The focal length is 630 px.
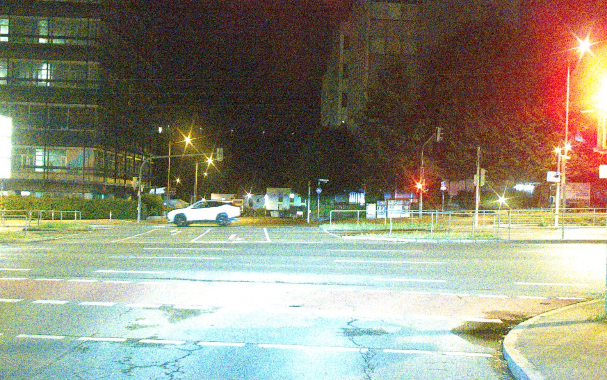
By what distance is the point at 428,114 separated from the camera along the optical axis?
184 feet

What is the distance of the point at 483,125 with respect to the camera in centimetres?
5200

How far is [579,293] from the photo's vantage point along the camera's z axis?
11968 millimetres

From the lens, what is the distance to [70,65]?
59.1 m

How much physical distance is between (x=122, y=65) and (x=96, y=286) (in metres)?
59.6

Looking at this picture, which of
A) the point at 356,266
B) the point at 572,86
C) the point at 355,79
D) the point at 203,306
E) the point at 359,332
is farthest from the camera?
the point at 355,79

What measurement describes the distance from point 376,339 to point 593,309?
4181 millimetres

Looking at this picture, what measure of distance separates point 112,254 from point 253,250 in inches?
167

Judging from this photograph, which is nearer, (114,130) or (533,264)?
(533,264)

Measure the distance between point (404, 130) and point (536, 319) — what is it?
45117 millimetres

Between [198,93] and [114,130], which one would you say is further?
[114,130]

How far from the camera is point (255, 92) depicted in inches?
1239

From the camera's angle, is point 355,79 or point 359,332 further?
point 355,79

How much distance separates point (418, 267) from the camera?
51.5ft

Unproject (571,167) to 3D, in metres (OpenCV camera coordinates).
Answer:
(22.09, -1.80, 51.99)

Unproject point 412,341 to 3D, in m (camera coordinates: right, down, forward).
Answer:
(1.29, 1.70, 7.43)

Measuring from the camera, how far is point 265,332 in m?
7.61

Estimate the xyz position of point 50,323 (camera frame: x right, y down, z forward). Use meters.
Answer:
(-3.14, 1.58, 7.80)

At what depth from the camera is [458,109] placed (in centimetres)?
5323

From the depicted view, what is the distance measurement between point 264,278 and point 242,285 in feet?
3.44

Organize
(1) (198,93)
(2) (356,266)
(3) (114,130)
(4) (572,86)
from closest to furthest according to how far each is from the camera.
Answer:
(2) (356,266) → (1) (198,93) → (4) (572,86) → (3) (114,130)

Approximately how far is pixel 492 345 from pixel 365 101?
5737 cm

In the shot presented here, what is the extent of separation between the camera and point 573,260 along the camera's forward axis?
17.4 m
